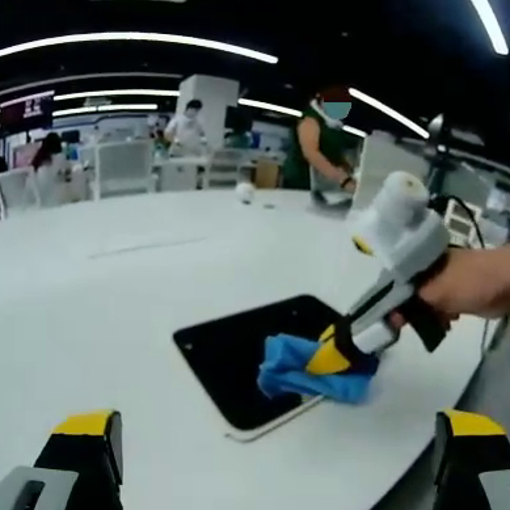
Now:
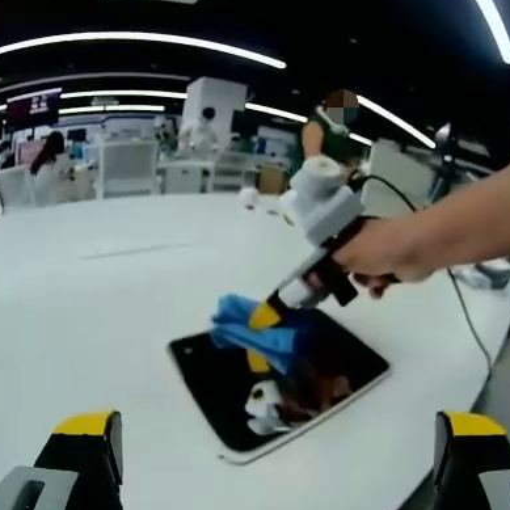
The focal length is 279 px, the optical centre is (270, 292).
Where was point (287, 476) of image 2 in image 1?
[290, 452]
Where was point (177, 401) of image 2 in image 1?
[185, 386]
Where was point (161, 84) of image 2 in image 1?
[154, 83]
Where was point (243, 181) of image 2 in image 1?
[238, 176]
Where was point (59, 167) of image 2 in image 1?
[56, 167]
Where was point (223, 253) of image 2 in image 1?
[222, 247]
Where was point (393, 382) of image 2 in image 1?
[390, 368]
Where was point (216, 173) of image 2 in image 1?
[212, 169]
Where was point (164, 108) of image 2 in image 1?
[157, 106]
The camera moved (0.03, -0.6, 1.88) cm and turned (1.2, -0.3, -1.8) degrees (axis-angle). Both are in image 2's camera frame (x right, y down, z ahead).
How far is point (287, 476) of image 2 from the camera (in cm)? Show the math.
In image 1: (290, 452)
Lens distortion: too large to triangulate
Estimated depth: about 18.5 cm
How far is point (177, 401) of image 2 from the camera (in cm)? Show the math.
In image 1: (185, 386)
Lens distortion: too large to triangulate
Estimated depth: about 23.2 cm
